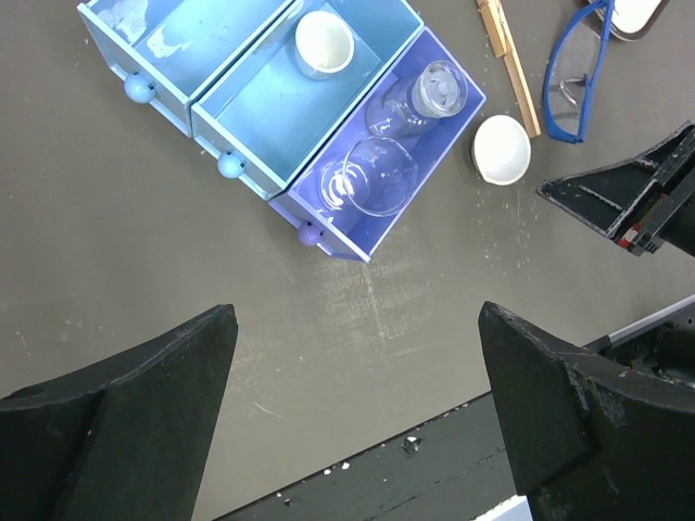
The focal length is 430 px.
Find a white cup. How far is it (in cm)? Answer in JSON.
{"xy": [324, 38], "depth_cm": 32.0}
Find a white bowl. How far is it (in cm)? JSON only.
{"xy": [501, 143], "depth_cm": 40.7}
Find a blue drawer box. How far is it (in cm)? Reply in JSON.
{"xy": [169, 48], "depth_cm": 31.5}
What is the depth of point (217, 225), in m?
0.334
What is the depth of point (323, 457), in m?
0.370
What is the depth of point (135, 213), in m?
0.313
